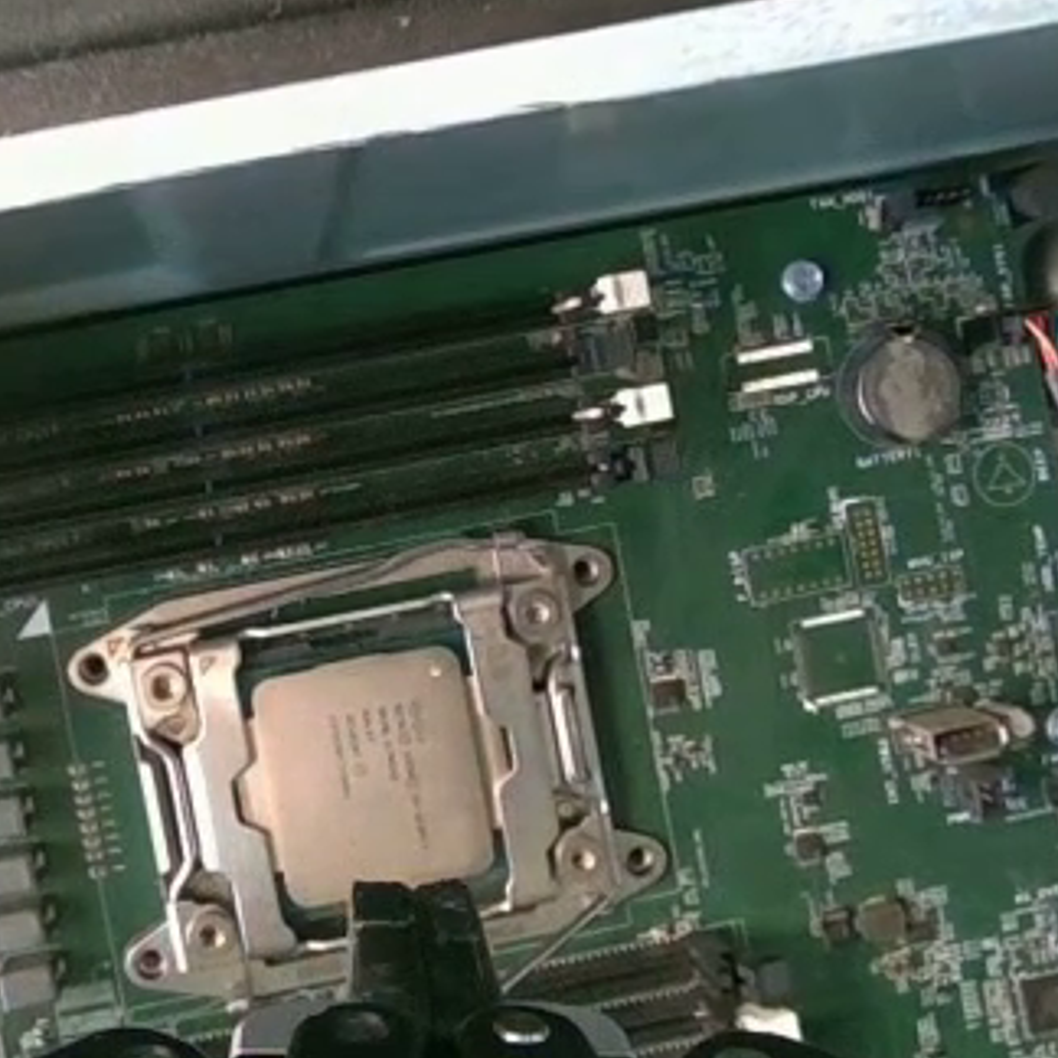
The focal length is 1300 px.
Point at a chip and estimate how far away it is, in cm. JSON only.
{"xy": [370, 762], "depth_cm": 23.3}
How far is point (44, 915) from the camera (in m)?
0.23
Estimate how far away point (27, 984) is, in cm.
23.1
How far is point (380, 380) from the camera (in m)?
0.24
